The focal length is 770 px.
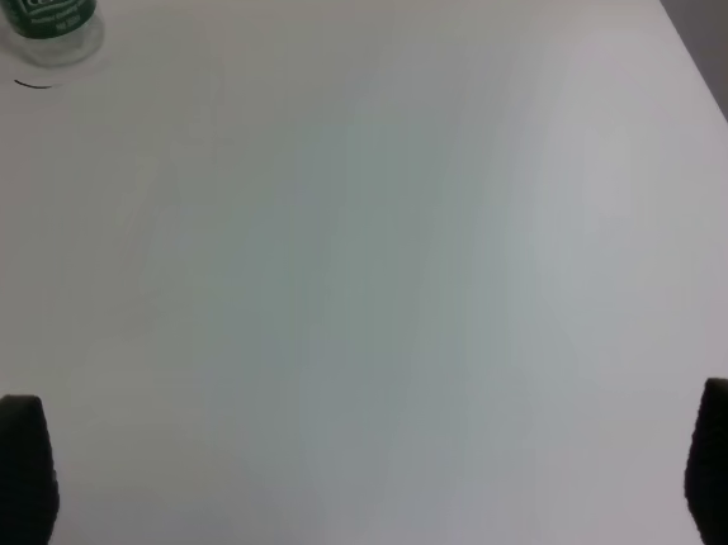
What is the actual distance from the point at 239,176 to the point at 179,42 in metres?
0.126

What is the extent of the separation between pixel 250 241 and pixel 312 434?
11.5 centimetres

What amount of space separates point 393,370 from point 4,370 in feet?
0.588

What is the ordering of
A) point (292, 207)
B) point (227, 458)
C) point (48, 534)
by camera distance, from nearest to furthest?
point (48, 534) → point (227, 458) → point (292, 207)

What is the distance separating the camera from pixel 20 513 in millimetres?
109

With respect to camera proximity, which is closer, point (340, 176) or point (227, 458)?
point (227, 458)

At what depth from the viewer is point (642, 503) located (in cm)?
33.7

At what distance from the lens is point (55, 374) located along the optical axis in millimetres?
357

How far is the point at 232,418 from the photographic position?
0.349 metres

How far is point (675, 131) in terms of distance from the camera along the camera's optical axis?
476 mm

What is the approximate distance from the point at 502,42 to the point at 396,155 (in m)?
0.131

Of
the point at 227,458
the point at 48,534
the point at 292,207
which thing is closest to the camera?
the point at 48,534

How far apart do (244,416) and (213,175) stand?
150 millimetres

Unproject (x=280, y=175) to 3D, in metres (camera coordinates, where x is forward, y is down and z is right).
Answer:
(0.438, -0.055, -0.047)

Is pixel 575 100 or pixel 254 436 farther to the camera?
pixel 575 100

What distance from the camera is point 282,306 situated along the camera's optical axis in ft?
1.265

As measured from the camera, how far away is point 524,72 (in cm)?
50.2

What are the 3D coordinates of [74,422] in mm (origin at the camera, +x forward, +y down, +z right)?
(344, 66, -128)

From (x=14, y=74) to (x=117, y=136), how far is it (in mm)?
88

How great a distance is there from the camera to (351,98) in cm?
47.9

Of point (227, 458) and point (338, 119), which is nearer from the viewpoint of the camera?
point (227, 458)

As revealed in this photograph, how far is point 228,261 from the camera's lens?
0.400 m

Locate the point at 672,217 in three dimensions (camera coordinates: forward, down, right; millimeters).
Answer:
(435, -31, 172)
